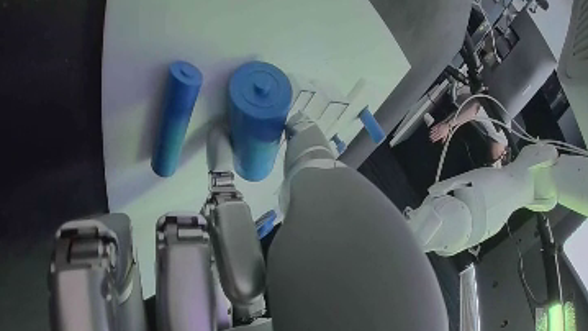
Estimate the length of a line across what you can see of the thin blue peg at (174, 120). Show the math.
Real size ≈ 4.9 cm
Endpoints: (162, 177), (187, 62)
Size in the image = √((187 - 162)² + (177 - 62)²) = 118 px
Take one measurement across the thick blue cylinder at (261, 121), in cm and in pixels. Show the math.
Real size ≈ 3.0 cm
Endpoints: (228, 121), (285, 121)
Size in the image = 285 - 228 = 57 px
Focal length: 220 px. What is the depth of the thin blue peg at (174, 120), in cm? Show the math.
Distance from the camera = focal length × real size / size in the image = 220 × 4.9 / 118 = 9.1 cm
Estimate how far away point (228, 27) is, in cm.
8.6
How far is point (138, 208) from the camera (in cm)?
13.8
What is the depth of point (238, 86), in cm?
10.3
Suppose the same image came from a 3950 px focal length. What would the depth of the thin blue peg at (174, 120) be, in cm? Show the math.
Distance from the camera = focal length × real size / size in the image = 3950 × 4.9 / 118 = 164.0 cm
